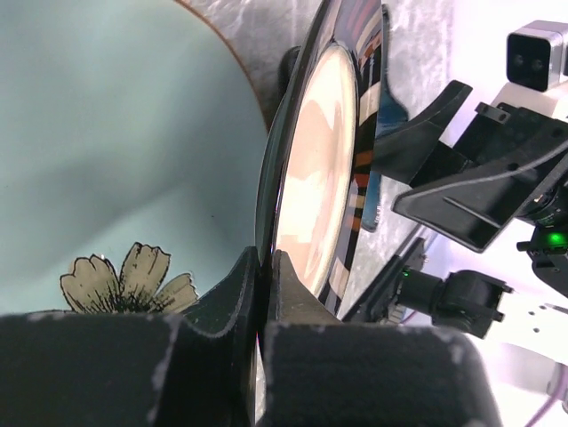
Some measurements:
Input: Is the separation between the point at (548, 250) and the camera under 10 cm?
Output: No.
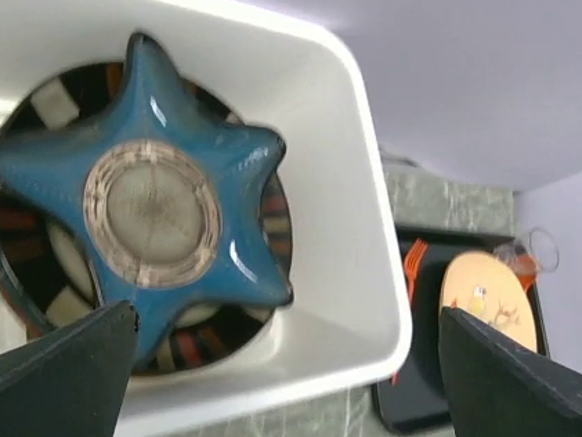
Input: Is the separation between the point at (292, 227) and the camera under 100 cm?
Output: Yes.
